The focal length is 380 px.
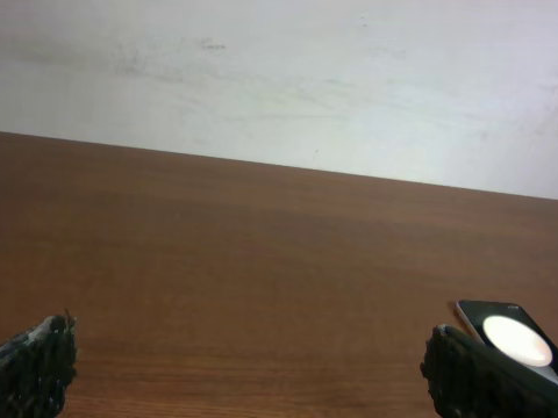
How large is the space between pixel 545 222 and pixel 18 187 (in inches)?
29.79

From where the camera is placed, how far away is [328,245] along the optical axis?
449mm

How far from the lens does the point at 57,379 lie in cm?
8.5

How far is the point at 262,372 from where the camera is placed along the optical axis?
0.283 meters

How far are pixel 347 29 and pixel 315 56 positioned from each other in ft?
0.178

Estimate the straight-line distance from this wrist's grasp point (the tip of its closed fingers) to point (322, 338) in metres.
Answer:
0.245

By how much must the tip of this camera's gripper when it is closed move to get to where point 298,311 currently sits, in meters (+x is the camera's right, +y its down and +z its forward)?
(0.024, 0.060, 0.251)

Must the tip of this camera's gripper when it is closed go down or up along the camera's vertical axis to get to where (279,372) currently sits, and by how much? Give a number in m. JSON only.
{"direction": "down", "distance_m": 0.090}

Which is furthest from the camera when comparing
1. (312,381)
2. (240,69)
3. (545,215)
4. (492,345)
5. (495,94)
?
(545,215)

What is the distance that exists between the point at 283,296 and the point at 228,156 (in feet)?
1.025

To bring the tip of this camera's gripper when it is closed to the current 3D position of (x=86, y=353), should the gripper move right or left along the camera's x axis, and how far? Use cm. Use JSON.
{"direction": "left", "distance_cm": 13.5}

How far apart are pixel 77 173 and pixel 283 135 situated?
0.304 metres

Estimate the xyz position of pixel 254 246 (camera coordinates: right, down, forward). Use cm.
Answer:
(-2.8, 4.2, 42.1)

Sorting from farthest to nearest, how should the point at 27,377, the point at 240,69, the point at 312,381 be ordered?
the point at 240,69
the point at 312,381
the point at 27,377

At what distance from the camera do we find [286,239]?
444 mm

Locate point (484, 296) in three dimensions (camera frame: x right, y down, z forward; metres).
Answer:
(0.220, 0.094, 0.415)

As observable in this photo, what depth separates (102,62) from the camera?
518 millimetres

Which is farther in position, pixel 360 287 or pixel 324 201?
pixel 324 201

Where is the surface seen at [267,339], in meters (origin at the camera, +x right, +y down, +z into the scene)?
(-0.009, 0.108, 0.312)

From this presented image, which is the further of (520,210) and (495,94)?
(520,210)

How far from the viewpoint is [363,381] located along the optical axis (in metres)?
0.293

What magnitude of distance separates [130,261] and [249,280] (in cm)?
11.8

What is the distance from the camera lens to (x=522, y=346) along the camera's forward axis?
347 millimetres

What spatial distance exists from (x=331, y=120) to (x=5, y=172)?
18.13 inches

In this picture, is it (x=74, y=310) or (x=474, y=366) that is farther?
(x=74, y=310)

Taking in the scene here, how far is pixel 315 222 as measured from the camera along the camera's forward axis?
490 millimetres

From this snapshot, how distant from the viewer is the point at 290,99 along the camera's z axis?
571mm
